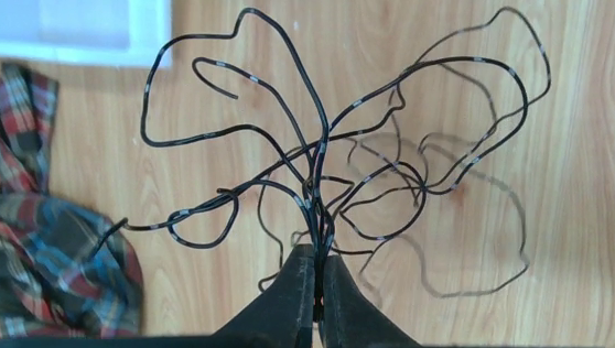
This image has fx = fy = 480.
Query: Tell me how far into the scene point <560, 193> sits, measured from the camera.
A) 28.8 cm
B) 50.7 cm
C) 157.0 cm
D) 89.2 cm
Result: A
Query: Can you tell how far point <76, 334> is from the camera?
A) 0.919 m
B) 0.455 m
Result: B
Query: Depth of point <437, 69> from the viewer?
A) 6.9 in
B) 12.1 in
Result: B
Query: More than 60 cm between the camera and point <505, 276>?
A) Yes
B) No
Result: B
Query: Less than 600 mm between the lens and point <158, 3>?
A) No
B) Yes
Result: B
